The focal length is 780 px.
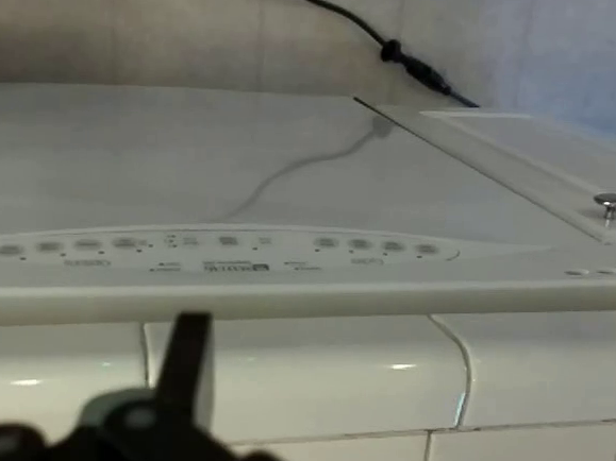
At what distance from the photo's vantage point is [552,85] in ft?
4.50

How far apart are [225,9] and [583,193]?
2.287 ft

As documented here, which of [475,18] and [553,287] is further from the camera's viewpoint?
[475,18]

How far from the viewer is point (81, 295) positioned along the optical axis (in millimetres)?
401

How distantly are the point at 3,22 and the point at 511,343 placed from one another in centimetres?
100.8

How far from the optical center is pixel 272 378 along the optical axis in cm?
36.0

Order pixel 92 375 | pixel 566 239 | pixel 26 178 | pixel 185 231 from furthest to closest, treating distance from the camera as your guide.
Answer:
pixel 26 178, pixel 566 239, pixel 185 231, pixel 92 375

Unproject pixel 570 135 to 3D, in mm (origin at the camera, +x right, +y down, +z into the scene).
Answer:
(346, -125, 1051)

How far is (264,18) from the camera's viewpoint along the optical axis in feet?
4.05

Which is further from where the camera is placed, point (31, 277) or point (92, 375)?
point (31, 277)

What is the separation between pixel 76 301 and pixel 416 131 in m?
0.65

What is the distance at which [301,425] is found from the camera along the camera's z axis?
0.37 meters

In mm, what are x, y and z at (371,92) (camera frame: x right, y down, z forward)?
(105, -228, 1308)

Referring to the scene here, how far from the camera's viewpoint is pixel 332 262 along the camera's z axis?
475 mm

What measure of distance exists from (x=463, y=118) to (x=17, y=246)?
2.567 feet

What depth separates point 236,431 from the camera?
1.192ft

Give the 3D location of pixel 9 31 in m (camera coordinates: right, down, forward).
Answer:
(-0.447, -0.298, 1.159)

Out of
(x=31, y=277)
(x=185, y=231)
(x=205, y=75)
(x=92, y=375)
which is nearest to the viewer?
(x=92, y=375)

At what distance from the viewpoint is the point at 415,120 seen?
106.0 centimetres

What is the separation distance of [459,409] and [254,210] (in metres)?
0.25

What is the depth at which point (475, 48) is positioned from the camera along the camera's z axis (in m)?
1.32

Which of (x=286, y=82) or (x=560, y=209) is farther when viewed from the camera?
(x=286, y=82)

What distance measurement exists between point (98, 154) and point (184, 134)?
0.14 metres
